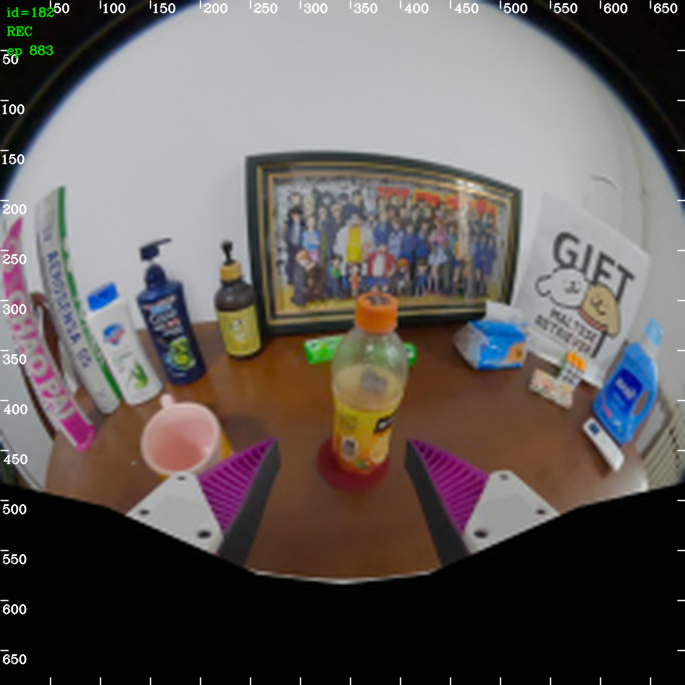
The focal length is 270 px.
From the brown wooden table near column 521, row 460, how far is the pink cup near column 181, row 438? 0.450 metres
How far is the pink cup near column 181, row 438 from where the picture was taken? 0.258 metres
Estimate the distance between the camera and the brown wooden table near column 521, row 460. 0.289 metres
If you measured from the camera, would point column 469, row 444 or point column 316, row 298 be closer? point column 469, row 444
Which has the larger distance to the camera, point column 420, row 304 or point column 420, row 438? point column 420, row 304
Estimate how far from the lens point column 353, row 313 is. 0.545 metres
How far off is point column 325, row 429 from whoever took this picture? 0.355 metres
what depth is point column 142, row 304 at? 0.302 metres
